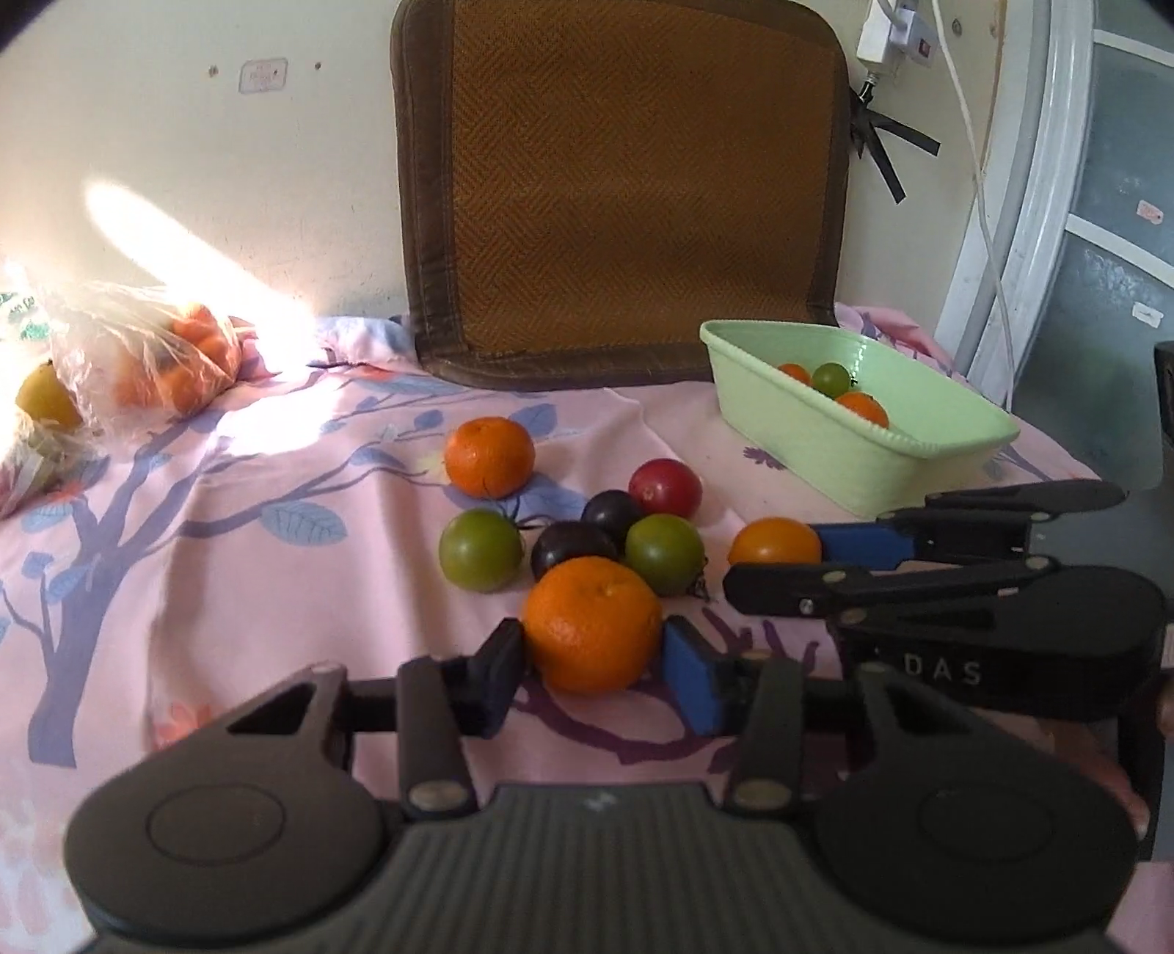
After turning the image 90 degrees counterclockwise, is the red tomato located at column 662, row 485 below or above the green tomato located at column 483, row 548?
Above.

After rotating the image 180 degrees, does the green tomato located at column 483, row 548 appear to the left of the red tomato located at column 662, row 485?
No.

